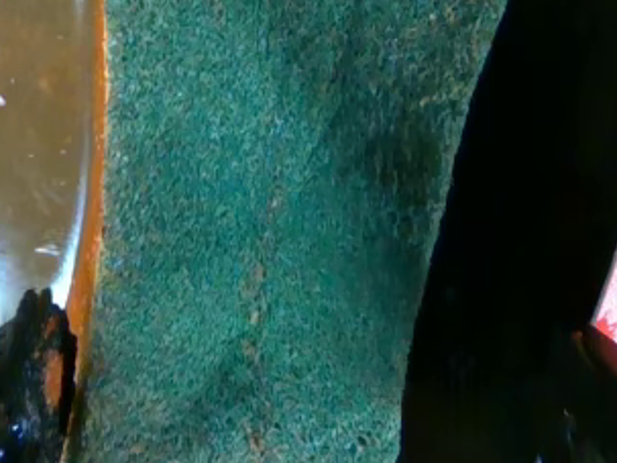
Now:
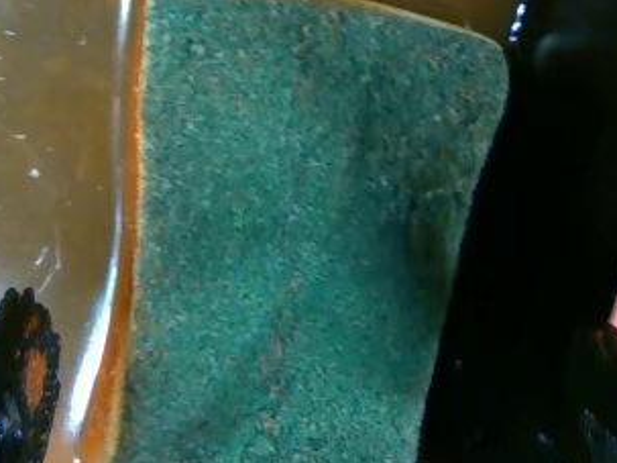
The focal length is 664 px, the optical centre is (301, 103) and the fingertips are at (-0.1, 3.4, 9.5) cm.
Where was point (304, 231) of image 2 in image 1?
[286, 145]
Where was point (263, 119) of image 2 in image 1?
[241, 17]
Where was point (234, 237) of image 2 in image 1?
[209, 148]
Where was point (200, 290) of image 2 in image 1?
[174, 206]
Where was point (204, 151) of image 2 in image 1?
[176, 51]
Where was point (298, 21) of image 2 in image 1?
out of view
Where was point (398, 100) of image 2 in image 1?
out of view
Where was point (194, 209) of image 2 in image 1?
[166, 115]
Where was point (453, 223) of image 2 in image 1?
[447, 133]
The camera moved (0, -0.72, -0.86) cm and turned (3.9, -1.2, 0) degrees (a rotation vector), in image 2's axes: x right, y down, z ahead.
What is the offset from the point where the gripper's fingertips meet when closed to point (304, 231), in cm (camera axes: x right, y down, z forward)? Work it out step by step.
Same point in image 1: (286, 145)
Lens distortion: small
With the camera's turn undone = (286, 145) rotated by (-3.9, 1.2, 0) degrees = (300, 191)
Disparity in y = 191 − 231 = -40 px
Pixels from centre = 191 − 103 = 88 px
Depth = (focal length × move down − pixels from centre × move ahead) / disparity = (664 × (-0.72) − 88 × (-0.86)) / (-40) = (-478.08 − (-75.68)) / (-40) = -402.4 / (-40) = 10.1 cm
Right of the camera = (x − centre x) × depth / focal length = (304 − 301) × 10.1 / 664 = 0.0 cm
Down from the camera = (y − centre y) × depth / focal length = (231 − 103) × 10.1 / 664 = 1.9 cm
Offset = (right, down, depth) − fingertips = (0.0, 1.9, 10.1) − (-0.1, 3.4, 9.5) = (0.1, -1.5, 0.6) cm
If I closed now, would that point be between the fingertips? maybe
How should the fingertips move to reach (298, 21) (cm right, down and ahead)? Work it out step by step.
Same point in image 1: out of view, so can't triangulate
Estimated depth ≈ 10.2 cm
Right of the camera = (x − centre x) × depth / focal length = (298 − 301) × 10.2 / 664 = 0.0 cm
Down from the camera = (y − centre y) × depth / focal length = (21 − 103) × 10.2 / 664 = -1.3 cm
Offset = (right, down, depth) − fingertips = (0.0, -1.3, 10.2) − (-0.1, 3.4, 9.5) = (0.1, -4.7, 0.7) cm
If I closed now, would that point be between the fingertips? no
